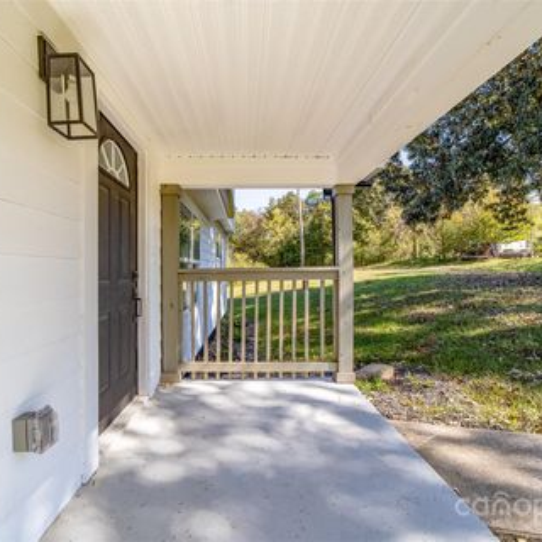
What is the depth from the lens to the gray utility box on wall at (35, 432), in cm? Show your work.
Edges: (42, 407), (42, 453)
Real span across the line of sight ≈ 17.1 cm
Apparent span = 453 - 407 = 46 px
Focal length ≈ 390 px
Depth = focal length · real span / apparent span = 390 · 17.1 / 46 = 145.0 cm
